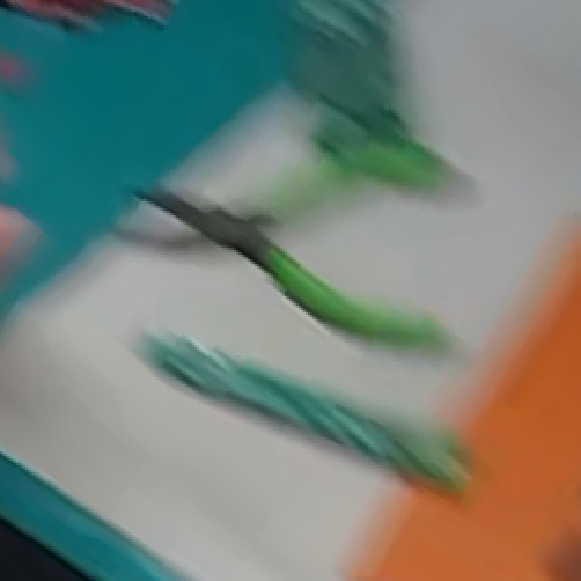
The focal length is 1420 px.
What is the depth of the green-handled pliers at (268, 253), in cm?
47.7
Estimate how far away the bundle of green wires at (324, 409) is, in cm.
42.7
